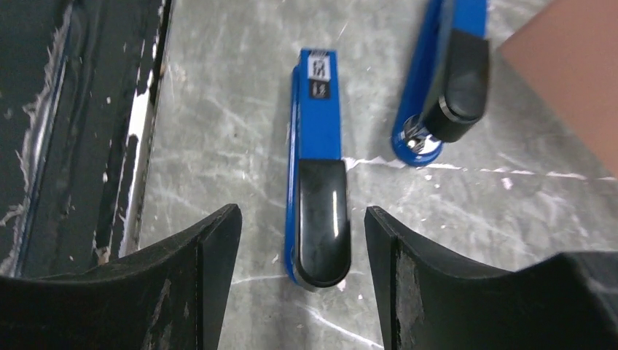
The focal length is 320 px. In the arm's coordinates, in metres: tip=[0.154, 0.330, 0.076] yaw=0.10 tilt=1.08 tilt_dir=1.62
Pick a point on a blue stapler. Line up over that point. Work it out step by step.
Blue stapler: at (441, 111)
Going straight down, the gripper lands at: (302, 213)
Gap right in the picture ~ 0.075 m
Gap up in the picture ~ 0.056 m
Picture right, in the arm's axes = (cos(yaw), sin(yaw)) = (cos(0.10), sin(0.10)) = (0.995, 0.100)
Picture up, in the arm's axes = (-sin(yaw), cos(yaw)) = (-0.100, 0.995)
Move = gap right * picture right + gap up * picture up = 0.075 * (0.995, 0.100) + 0.056 * (-0.100, 0.995) = (0.069, 0.063) m
Goal = tip + move = (0.154, 0.330) + (0.069, 0.063) = (0.223, 0.393) m
Distance to move = sqrt(0.069**2 + 0.063**2) = 0.093 m
Lined up to begin with (within 0.02 m)? 0.093 >= 0.02, so no
